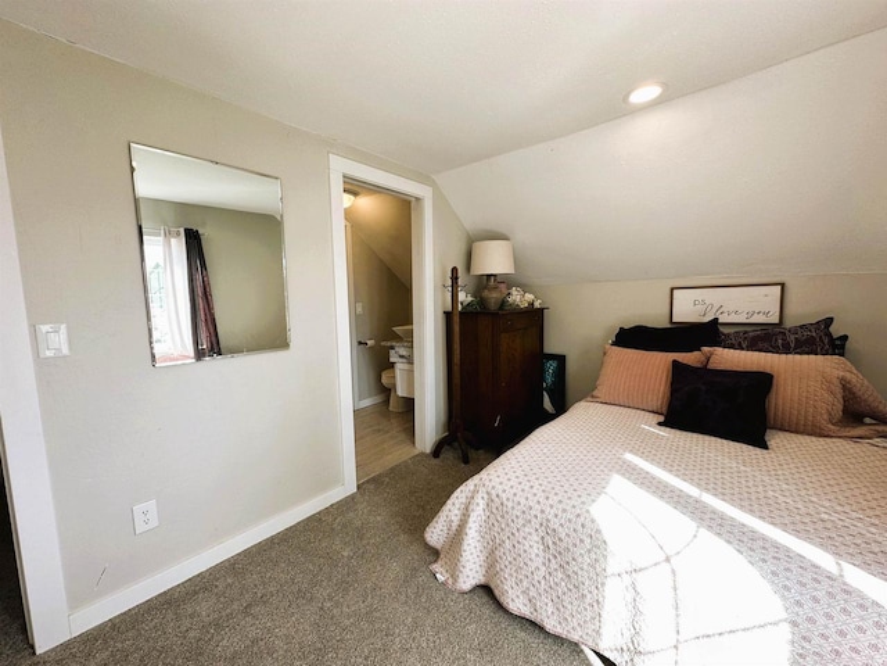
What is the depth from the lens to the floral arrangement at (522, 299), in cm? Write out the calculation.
Edge pixels: (503, 301), (542, 301)
Physical size across the view ≈ 33.0 cm
Apparent size = 542 − 503 = 39 px
Focal length ≈ 350 px
Depth = focal length × physical size ÷ apparent size = 350 × 33.0 ÷ 39 = 296.2 cm
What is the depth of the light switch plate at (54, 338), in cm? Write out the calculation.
Edge pixels: (36, 340), (69, 340)
Physical size across the view ≈ 11.7 cm
Apparent size = 69 − 36 = 33 px
Depth = focal length × physical size ÷ apparent size = 350 × 11.7 ÷ 33 = 124.1 cm
